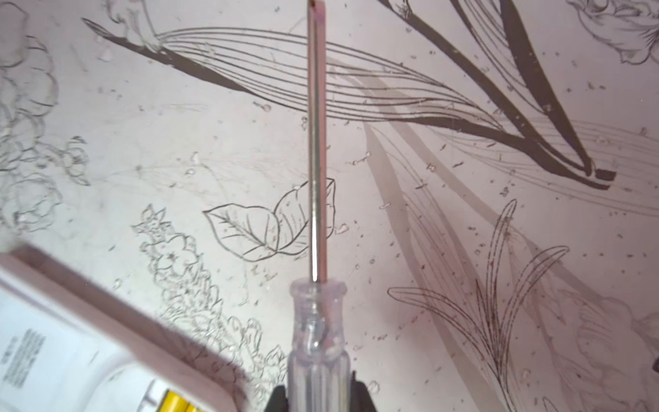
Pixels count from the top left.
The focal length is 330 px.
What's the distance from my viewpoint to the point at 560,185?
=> 15.9 cm.
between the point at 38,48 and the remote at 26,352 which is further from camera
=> The point at 38,48.
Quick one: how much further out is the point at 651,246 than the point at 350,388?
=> 7.2 cm.
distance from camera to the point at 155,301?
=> 15.8 cm.
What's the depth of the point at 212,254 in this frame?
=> 15.9 cm.
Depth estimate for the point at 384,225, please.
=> 15.9 cm.
